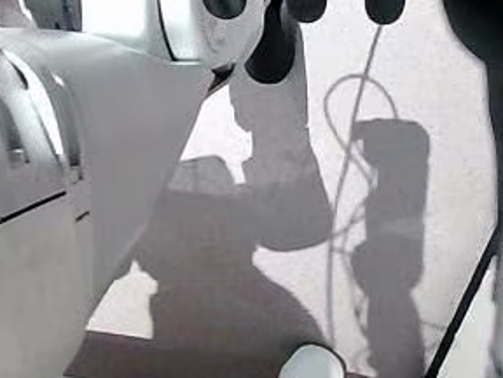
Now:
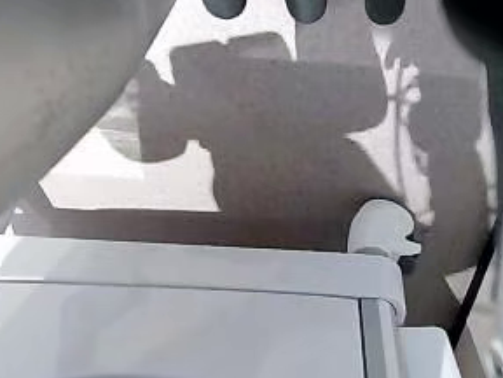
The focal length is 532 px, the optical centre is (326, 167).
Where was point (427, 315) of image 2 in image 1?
out of view
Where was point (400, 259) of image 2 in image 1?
out of view
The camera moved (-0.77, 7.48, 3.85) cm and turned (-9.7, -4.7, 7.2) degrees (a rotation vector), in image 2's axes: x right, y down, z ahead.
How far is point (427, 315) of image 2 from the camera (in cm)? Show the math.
Same point in image 1: out of view, so can't triangulate
Depth ≈ 87.1 cm
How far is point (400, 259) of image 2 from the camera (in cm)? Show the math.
Same point in image 1: out of view, so can't triangulate
Depth ≈ 78.0 cm
